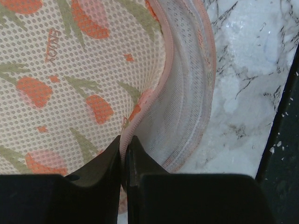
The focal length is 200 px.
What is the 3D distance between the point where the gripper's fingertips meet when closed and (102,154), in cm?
4.6

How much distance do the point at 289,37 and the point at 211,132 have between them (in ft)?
0.276

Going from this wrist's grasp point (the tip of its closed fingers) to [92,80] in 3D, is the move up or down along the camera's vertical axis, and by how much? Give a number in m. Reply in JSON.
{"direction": "up", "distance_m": 0.041}

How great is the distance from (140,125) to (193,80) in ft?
0.159

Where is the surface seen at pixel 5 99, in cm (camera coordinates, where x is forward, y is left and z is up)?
(12.7, 9.5, 0.8)

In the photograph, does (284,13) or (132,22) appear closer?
(132,22)

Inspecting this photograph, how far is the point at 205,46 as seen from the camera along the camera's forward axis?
0.143m

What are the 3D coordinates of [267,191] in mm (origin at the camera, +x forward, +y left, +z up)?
(150, -85, -58)

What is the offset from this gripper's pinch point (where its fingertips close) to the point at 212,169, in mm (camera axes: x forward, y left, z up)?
(5, -65, -22)

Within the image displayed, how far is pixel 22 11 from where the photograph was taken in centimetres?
12.0

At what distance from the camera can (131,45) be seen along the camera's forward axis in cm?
12.6

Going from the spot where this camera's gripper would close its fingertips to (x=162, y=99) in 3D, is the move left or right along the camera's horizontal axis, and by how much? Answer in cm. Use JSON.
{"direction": "right", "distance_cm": 2.6}

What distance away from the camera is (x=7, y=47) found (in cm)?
12.2

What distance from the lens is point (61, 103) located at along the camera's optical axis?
0.434 ft

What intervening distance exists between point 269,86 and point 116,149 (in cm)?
11.6

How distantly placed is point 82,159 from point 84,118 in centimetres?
2.9

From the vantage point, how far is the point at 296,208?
0.149 m

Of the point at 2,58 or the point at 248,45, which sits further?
the point at 248,45

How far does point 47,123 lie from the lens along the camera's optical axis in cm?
13.3

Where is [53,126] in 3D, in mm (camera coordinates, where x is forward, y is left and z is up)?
(134, 66, -10)

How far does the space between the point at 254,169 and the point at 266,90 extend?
57mm

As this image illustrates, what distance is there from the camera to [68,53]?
0.127 meters

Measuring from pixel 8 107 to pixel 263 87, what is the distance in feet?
0.578

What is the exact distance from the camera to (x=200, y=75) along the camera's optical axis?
0.144 meters
